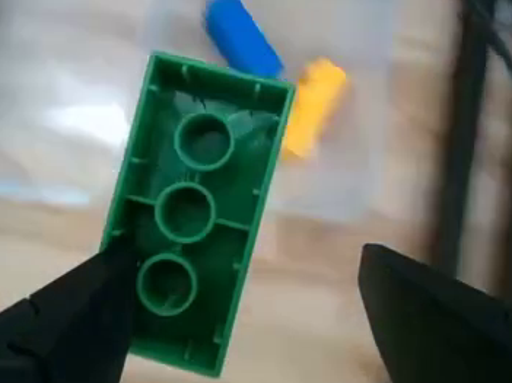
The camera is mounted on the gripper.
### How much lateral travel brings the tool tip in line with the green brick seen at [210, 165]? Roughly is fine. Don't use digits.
left: one centimetre

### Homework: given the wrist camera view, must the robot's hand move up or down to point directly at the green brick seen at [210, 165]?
up

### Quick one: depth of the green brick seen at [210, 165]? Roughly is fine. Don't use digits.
ten centimetres

